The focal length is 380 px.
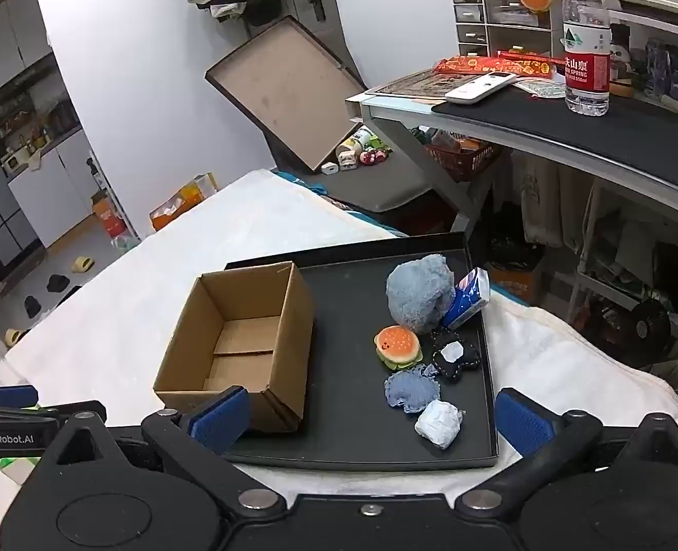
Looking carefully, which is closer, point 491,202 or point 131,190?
point 491,202

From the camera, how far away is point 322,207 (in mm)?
771

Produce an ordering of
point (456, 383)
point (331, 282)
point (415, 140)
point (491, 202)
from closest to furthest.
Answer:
1. point (456, 383)
2. point (331, 282)
3. point (415, 140)
4. point (491, 202)

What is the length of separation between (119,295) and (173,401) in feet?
1.649

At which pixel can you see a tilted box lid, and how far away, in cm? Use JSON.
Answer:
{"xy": [285, 89], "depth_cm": 97.6}

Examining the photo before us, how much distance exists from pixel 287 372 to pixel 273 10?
4.973 feet

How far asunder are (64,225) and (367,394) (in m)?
2.976

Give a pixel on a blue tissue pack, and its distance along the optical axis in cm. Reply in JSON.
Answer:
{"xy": [469, 298], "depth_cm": 43.1}

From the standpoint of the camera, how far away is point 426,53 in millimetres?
931

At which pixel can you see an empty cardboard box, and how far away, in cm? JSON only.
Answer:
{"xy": [244, 339], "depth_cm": 53.6}

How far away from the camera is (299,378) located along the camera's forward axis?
41.9cm

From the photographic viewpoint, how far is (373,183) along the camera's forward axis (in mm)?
880

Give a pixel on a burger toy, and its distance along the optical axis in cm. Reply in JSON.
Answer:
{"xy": [397, 347], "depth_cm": 43.6}

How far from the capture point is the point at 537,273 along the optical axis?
0.849 m

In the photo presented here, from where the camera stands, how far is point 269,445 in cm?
41.2

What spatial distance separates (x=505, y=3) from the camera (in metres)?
0.531

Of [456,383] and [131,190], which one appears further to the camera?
[131,190]

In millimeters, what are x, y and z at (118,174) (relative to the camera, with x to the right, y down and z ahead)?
(-1061, -493, 1555)

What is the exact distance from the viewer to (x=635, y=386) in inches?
12.73

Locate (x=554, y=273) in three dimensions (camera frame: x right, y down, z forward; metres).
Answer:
(0.640, -0.013, 0.999)

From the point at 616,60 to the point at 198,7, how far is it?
1.592 metres

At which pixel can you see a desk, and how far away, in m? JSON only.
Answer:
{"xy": [591, 125], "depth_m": 0.354}

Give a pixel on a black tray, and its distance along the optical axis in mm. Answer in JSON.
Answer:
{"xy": [351, 436], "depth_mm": 398}
